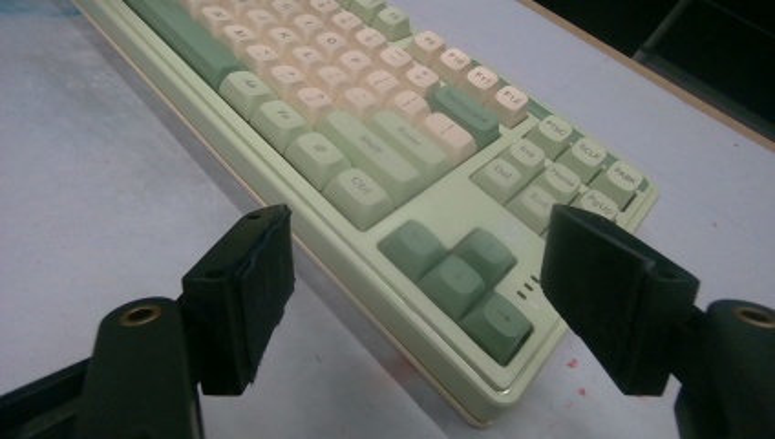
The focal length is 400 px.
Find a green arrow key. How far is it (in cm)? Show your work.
Location: (457, 273)
Edge pixels: (435, 266), (473, 304)
Apparent size = sqrt((473 - 435)^2 + (304 - 266)^2) = 54 px
Physical size ≈ 1.7 cm
Distance from the camera = focal length * physical size / apparent size = 400 * 1.7 / 54 = 12.6 cm
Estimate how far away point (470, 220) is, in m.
0.158
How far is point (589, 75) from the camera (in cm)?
34.2
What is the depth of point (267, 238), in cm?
8.2
